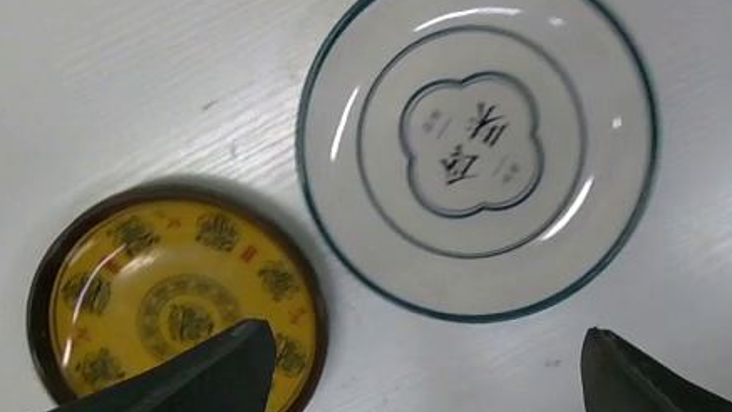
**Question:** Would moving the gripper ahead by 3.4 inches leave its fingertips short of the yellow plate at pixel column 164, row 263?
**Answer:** Yep

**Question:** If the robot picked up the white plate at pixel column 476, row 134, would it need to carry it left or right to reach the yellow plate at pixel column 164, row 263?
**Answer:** Left

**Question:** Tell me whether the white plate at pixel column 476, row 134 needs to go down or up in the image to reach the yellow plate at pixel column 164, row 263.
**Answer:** Down

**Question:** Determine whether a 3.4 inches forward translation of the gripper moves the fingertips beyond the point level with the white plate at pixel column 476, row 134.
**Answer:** Nope

